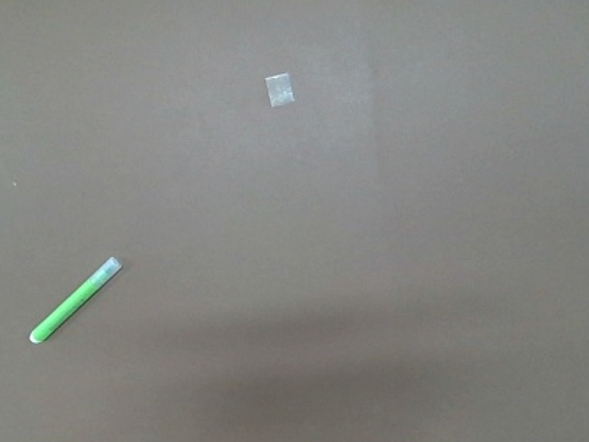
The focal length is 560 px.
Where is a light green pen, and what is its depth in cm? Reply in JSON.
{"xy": [93, 285], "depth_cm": 60.5}
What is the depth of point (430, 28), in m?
0.551
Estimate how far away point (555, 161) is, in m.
0.552
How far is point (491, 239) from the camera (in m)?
0.566
